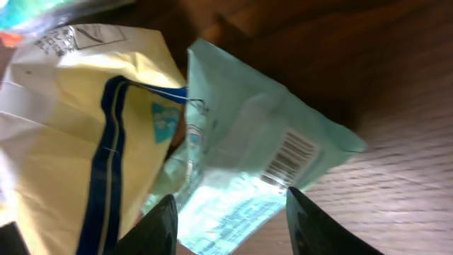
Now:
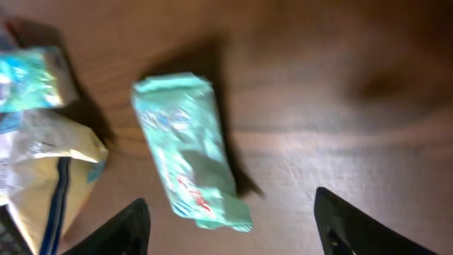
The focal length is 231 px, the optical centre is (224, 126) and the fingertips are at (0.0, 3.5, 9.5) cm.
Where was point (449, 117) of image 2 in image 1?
out of view
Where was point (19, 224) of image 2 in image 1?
[15, 206]
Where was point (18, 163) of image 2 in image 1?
[23, 67]
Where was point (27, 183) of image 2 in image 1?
[44, 113]
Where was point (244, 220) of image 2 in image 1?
out of view
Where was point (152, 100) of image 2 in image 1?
out of view
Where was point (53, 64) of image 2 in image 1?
out of view
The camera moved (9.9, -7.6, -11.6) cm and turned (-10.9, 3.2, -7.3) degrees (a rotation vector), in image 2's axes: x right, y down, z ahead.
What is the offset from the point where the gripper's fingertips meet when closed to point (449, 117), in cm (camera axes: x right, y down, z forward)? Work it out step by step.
Match in image 1: out of view, so can't triangulate
Estimated depth ≈ 9.8 cm
Right of the camera = (x − centre x) × depth / focal length = (449 − 224) × 9.8 / 231 = 9.5 cm
Down from the camera = (y − centre y) × depth / focal length = (117 − 126) × 9.8 / 231 = -0.4 cm
Offset = (right, down, depth) − fingertips = (9.5, -0.4, 9.8) − (0.0, 3.5, 9.5) = (9.5, -3.9, 0.3) cm
If I closed now, would that point be between the fingertips? no
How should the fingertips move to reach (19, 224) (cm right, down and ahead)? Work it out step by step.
Match in image 1: (15, 206)
Lens distortion: small
Without the rotation = (15, 206) rotated by (10.9, -3.2, 7.3) degrees = (-7, 134)
Shift in y = 134 − 224 = -90 px
Pixels from centre = 134 − 126 = 8 px
Depth = (focal length × move down − pixels from centre × move ahead) / shift = (231 × (-7.6) − 8 × (-11.6)) / (-90) = (-1755.6 − (-92.8)) / (-90) = -1662.8 / (-90) = 18.5 cm
Right of the camera ≈ -16.6 cm
Down from the camera ≈ 8.0 cm
Offset = (right, down, depth) − fingertips = (-16.6, 8.0, 18.5) − (0.0, 3.5, 9.5) = (-16.6, 4.5, 9.0) cm
If I closed now, would that point be between the fingertips? no
